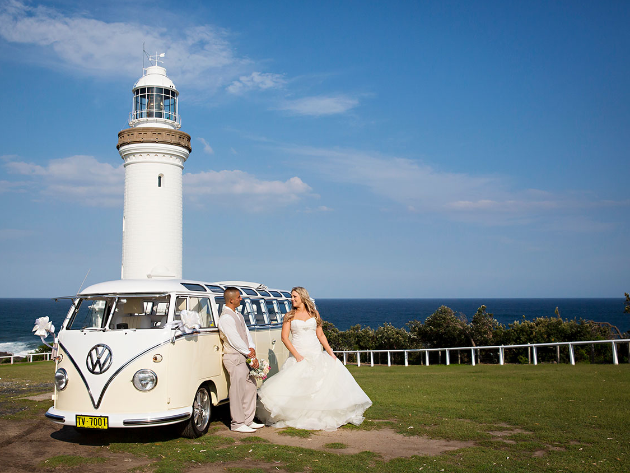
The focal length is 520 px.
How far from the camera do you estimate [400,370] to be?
21.1m

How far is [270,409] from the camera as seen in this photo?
9.11 meters

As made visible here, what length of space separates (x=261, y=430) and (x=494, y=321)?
29189mm

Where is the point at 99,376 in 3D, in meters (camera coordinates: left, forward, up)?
(3.22, 7.77, -2.09)

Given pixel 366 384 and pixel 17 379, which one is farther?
pixel 17 379

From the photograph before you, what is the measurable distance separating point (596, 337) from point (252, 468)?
23.9 metres

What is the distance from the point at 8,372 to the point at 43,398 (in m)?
12.2

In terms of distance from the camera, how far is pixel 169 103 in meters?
25.8

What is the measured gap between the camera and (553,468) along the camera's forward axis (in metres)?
6.50

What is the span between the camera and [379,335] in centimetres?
3801

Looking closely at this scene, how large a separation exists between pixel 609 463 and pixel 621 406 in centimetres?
412

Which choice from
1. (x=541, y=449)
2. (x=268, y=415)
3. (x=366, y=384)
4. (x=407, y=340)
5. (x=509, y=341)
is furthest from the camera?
(x=407, y=340)

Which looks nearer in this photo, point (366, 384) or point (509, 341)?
point (366, 384)

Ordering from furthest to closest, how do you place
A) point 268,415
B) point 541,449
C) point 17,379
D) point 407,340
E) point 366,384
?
1. point 407,340
2. point 17,379
3. point 366,384
4. point 268,415
5. point 541,449

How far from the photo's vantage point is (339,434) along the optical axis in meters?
8.62

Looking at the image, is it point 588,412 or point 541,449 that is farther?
point 588,412

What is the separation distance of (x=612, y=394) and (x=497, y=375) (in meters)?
4.82

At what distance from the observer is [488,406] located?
10826mm

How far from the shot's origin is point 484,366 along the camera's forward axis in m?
19.6

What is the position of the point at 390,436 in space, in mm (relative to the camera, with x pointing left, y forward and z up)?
(-1200, 8401, -3207)

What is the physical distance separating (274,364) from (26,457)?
5783 millimetres

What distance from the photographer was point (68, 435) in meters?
8.74

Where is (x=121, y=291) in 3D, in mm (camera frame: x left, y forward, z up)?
(3164, 8525, -905)
